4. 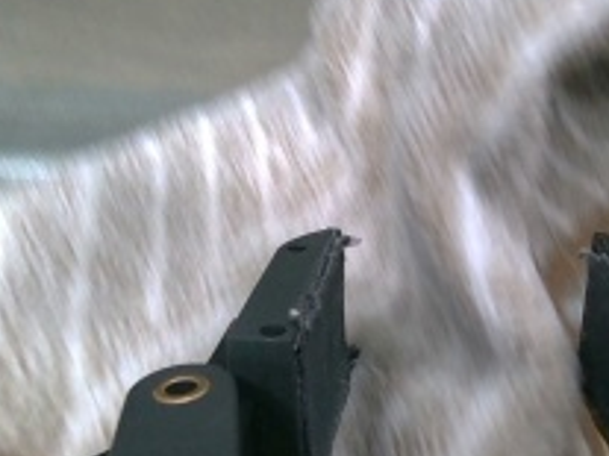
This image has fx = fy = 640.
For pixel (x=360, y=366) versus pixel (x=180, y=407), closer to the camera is pixel (x=180, y=407).
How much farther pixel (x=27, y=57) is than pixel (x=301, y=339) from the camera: 130 millimetres.
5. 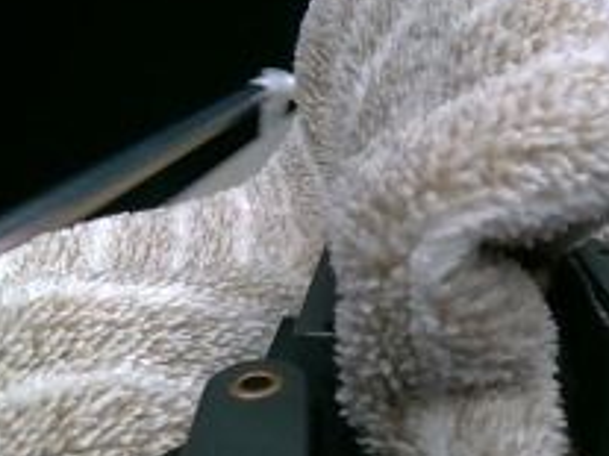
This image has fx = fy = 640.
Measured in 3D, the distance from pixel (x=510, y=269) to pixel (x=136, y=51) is 1350 millimetres.
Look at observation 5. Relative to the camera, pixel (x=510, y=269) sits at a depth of 70 millimetres.
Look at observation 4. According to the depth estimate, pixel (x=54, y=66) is 206 millimetres from the camera.
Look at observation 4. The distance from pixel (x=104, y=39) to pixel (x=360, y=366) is 143 millimetres.
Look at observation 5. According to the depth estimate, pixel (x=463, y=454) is 72 millimetres from the camera.
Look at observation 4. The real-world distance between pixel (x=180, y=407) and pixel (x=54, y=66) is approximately 162 millimetres.
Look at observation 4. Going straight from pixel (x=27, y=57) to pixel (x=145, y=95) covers 40 millimetres.
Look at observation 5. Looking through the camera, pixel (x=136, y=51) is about 1330 millimetres away.
